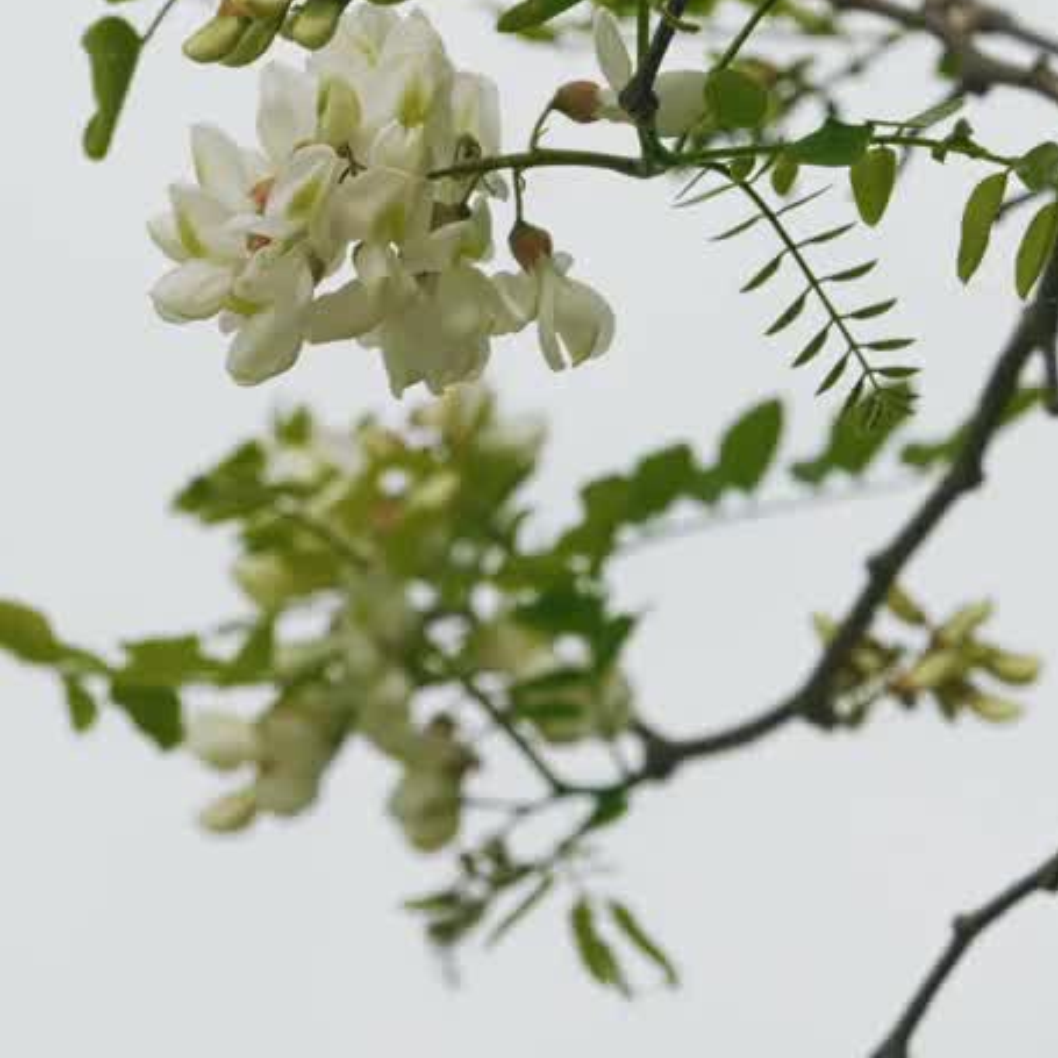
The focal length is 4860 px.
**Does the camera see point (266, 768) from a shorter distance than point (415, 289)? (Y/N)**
N.

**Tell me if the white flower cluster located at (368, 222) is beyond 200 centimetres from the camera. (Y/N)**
N.

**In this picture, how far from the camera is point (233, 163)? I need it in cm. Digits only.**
82.8

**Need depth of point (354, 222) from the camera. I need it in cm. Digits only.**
80.8

